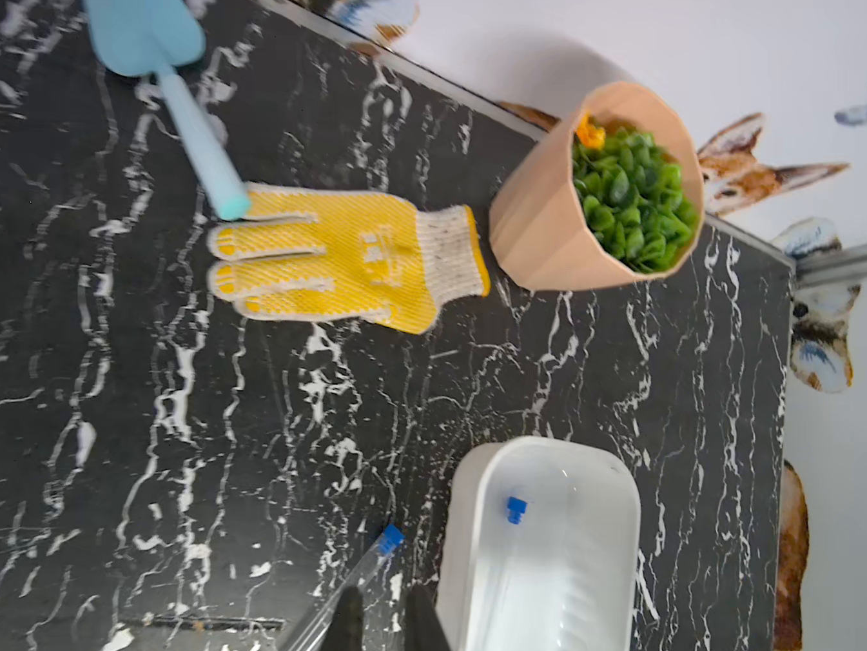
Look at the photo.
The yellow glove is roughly 10.0 cm across.
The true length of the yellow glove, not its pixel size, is 23.2 cm.
